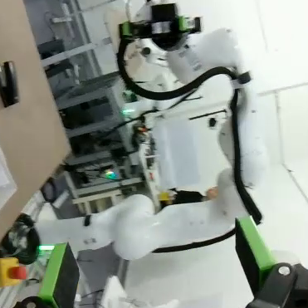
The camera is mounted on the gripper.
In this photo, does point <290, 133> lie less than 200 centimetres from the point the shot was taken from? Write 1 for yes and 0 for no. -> 0
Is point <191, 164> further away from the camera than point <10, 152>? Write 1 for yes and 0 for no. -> 1
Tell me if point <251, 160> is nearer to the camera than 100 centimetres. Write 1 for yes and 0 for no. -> 1
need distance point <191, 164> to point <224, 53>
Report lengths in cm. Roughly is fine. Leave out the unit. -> 219
